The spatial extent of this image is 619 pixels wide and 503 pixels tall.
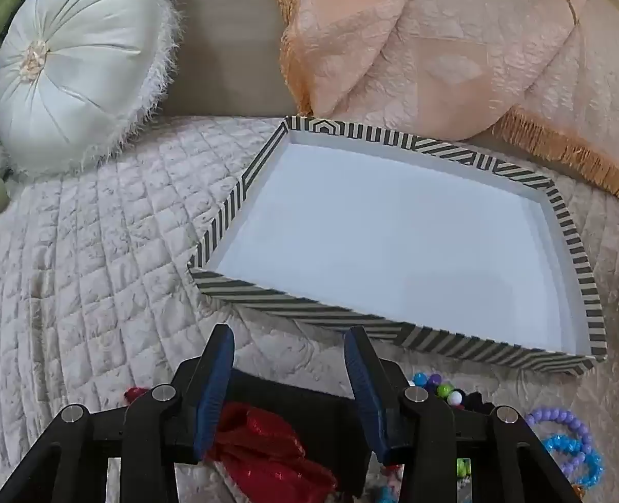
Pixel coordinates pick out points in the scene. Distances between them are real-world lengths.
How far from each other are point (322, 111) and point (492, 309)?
0.320 metres

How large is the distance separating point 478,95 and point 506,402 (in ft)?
1.124

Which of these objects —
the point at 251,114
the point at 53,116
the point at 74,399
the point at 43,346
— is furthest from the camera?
the point at 251,114

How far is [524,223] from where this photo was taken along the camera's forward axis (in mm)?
286

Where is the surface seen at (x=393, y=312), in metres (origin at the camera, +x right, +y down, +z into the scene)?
(0.061, 0.044, 0.220)

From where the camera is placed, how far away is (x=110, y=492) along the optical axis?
0.406 feet

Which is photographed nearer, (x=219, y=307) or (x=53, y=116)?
(x=219, y=307)

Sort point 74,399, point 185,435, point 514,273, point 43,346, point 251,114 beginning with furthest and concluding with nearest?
point 251,114 > point 514,273 > point 43,346 > point 74,399 > point 185,435

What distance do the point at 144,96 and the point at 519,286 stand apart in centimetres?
45.7

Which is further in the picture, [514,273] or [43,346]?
[514,273]

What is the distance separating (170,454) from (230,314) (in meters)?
0.163

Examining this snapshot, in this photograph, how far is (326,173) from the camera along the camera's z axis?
323 mm

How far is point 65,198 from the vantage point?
313 millimetres

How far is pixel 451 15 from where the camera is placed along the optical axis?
283mm

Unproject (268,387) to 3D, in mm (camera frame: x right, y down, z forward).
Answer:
(-21, 73, 160)

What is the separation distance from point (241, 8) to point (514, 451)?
516 millimetres

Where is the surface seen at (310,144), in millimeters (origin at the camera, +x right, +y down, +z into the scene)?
(3, -124, 356)

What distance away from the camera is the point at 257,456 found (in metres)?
0.116

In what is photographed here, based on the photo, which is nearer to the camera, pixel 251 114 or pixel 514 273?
pixel 514 273

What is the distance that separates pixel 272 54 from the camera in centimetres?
39.0

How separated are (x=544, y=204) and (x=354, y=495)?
358 mm

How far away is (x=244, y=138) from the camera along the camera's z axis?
38.9cm

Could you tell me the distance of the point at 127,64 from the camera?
291 mm
